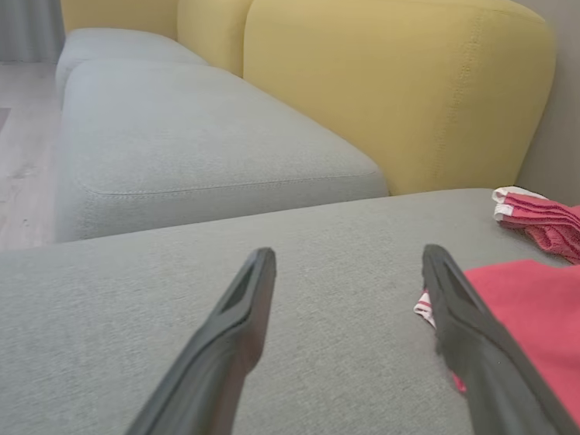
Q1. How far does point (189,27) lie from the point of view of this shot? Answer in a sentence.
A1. In this image, the depth of point (189,27) is roughly 2.270 metres.

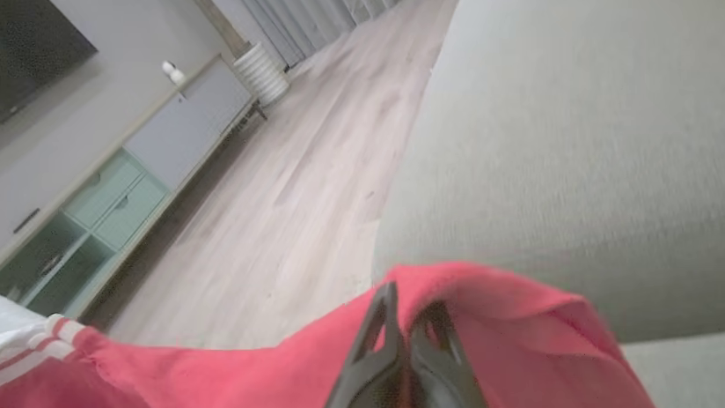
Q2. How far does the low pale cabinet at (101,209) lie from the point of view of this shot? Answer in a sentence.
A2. In this image, the depth of the low pale cabinet at (101,209) is roughly 2.158 metres.

